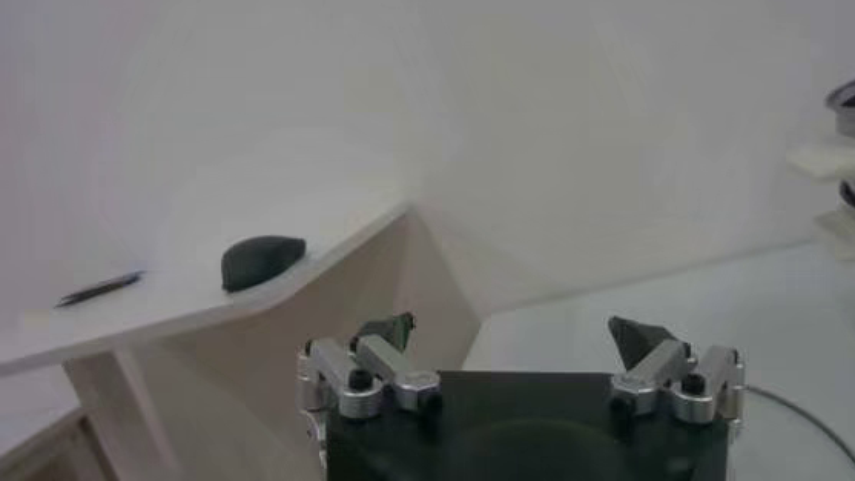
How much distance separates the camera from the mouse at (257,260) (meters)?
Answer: 0.483 m
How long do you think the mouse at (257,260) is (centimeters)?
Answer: 8.8 cm
